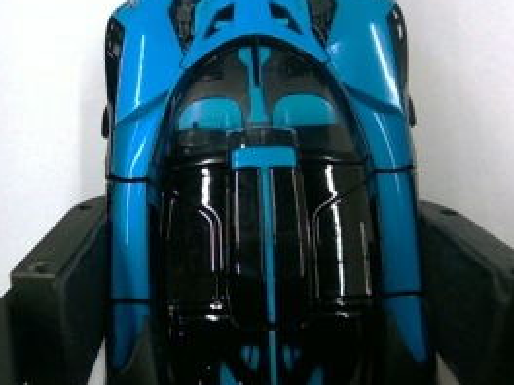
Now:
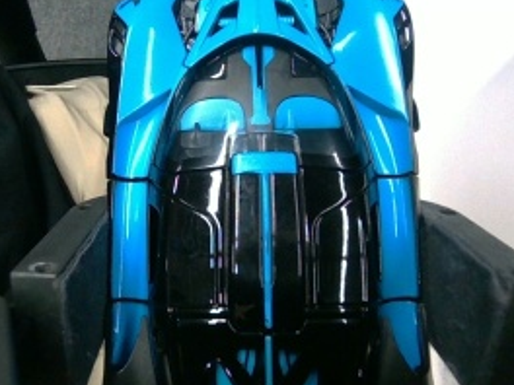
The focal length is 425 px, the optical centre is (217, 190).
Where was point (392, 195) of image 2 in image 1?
moved
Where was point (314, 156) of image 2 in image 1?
moved
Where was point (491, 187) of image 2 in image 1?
out of view
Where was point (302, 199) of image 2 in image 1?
moved
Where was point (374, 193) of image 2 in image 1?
moved
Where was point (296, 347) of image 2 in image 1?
moved
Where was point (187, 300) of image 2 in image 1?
moved
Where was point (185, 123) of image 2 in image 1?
moved
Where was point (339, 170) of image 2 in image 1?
moved
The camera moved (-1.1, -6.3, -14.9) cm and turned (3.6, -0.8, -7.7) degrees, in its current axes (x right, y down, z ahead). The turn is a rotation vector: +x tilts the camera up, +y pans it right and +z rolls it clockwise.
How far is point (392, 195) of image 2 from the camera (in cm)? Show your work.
In image 1: it moved, so can't triangulate
Depth ~ 8.3 cm
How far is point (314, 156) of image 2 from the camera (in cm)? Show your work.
In image 1: it moved, so can't triangulate
Depth ~ 8.3 cm
